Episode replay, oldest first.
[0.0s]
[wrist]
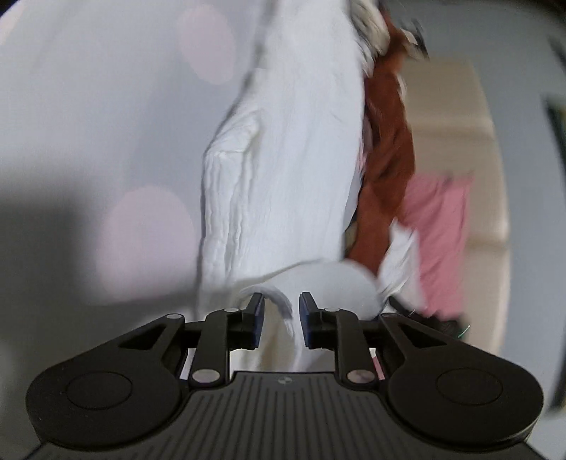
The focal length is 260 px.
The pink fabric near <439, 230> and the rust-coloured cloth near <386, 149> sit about 35.0 centimetres from each other.
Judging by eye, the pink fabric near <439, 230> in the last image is 73.1 centimetres from the camera.
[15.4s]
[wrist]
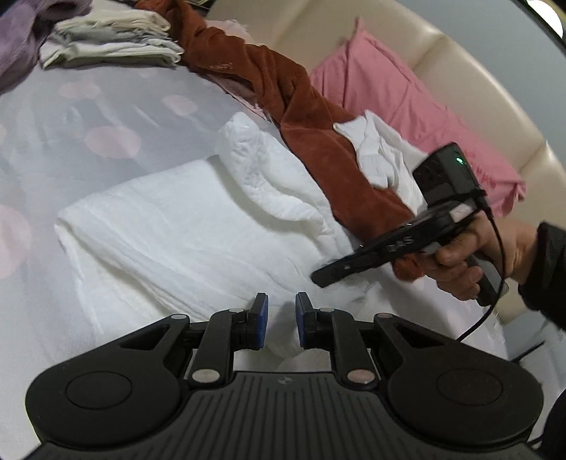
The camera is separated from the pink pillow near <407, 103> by 59.1 centimetres.
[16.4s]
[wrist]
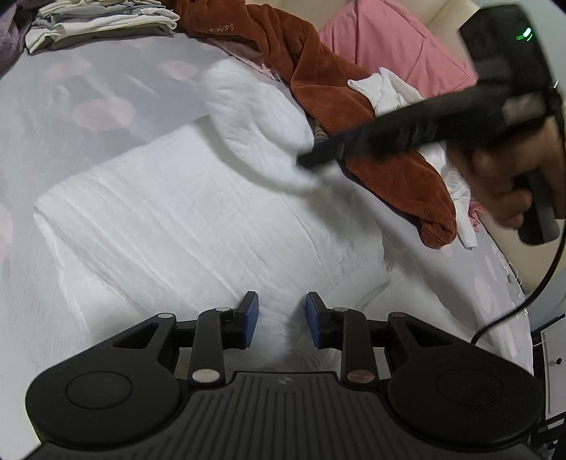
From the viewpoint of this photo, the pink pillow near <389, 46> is 49.7 centimetres away.
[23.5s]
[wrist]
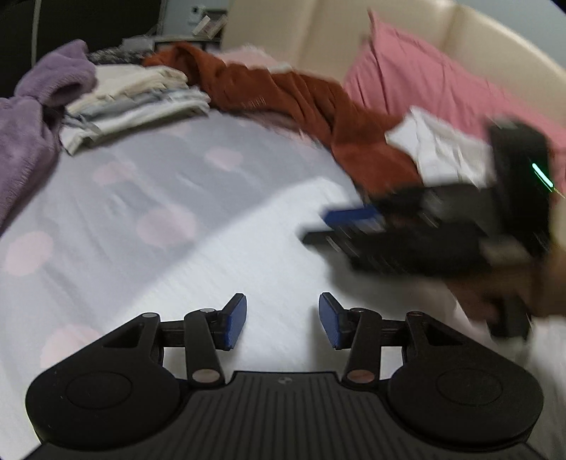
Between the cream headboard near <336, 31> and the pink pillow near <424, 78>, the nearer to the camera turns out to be the pink pillow.
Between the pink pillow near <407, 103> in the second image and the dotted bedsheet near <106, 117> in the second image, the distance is 69.0 centimetres.
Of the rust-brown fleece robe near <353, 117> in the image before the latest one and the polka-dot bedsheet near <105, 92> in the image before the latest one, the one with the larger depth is the rust-brown fleece robe.
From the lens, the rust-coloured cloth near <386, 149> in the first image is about 57.7 centimetres away.
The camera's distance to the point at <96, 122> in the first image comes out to 9.6 centimetres.
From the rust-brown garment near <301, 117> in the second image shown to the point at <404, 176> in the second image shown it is 26.6 centimetres.
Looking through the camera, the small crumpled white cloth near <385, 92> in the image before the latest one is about 46.0 centimetres away.
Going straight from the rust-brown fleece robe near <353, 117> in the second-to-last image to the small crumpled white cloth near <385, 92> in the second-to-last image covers 19.0 centimetres.
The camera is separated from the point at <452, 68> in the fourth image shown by 47.6 centimetres.
